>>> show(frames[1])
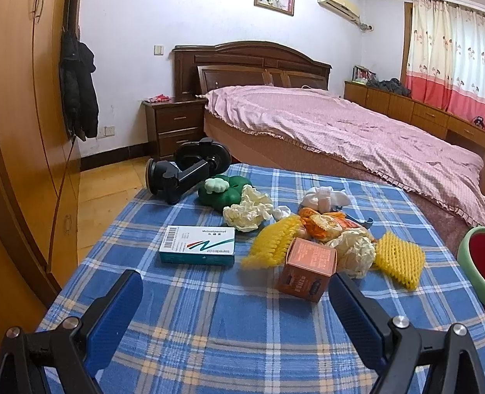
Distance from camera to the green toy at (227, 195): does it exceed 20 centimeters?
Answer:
Yes
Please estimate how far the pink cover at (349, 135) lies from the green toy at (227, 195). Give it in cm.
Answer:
Roughly 93.0 centimeters
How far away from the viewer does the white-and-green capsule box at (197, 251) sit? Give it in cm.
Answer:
Roughly 26.2 centimeters
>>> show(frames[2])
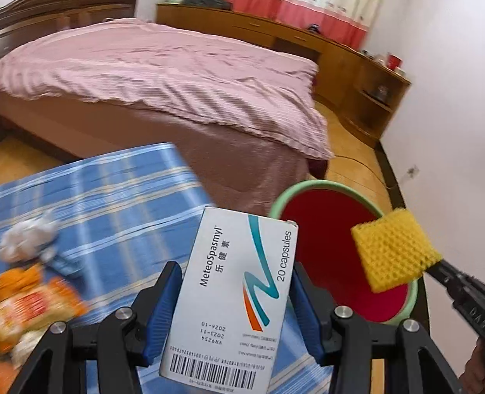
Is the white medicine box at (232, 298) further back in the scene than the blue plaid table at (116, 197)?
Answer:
No
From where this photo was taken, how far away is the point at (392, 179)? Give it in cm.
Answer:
Roughly 160.4 centimeters
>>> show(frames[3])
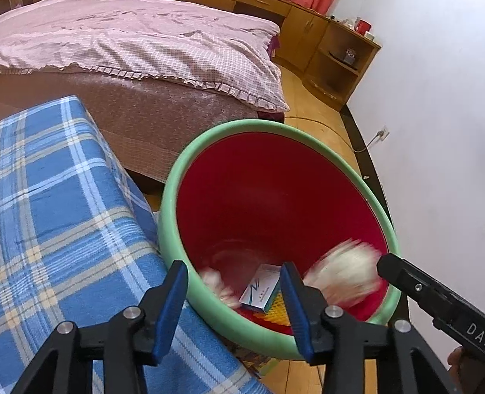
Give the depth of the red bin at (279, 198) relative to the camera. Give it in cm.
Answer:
Roughly 33.5 centimeters
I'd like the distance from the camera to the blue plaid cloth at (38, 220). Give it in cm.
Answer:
Roughly 14.2 centimeters
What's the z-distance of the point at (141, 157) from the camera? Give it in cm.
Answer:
Roughly 66.7 centimeters
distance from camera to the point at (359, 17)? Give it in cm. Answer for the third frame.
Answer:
Roughly 182.7 centimeters
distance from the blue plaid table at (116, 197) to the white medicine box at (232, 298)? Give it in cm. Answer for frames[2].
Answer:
Roughly 25.7 centimeters
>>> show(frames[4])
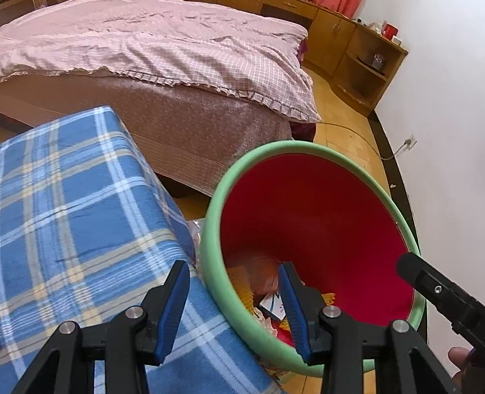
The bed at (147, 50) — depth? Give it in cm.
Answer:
Roughly 57.3 centimeters
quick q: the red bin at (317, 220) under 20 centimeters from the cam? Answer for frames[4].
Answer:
No
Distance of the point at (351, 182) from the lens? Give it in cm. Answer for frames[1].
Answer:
Roughly 48.4 centimeters
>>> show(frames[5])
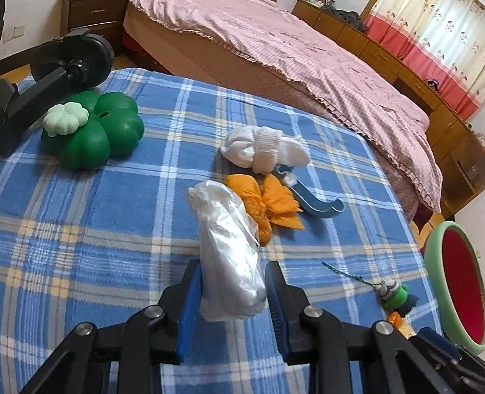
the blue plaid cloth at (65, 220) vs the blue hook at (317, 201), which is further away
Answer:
The blue hook
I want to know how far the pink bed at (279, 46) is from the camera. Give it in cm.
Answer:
Roughly 80.4 centimeters
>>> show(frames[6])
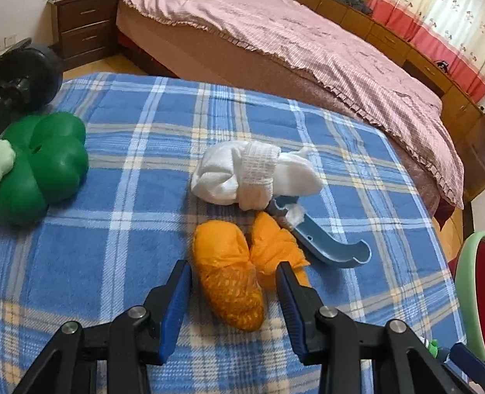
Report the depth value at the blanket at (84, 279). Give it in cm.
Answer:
Roughly 10.3 centimeters
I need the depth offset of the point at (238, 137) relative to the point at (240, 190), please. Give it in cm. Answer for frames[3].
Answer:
Roughly -6.1 centimeters
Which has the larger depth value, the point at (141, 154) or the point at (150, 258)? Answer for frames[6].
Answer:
The point at (141, 154)
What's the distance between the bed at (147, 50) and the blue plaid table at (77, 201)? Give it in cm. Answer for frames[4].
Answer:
Roughly 60.2 centimeters
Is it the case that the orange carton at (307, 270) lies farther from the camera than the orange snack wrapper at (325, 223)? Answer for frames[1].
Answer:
No
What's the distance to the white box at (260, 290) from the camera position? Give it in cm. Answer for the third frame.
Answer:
Roughly 37.0 centimeters
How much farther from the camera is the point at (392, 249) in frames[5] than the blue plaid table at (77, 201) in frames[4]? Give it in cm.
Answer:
5.2 centimeters
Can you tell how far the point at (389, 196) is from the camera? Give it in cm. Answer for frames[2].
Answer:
Roughly 156.2 centimeters
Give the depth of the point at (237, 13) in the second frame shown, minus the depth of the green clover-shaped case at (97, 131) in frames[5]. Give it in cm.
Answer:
214.7 centimeters
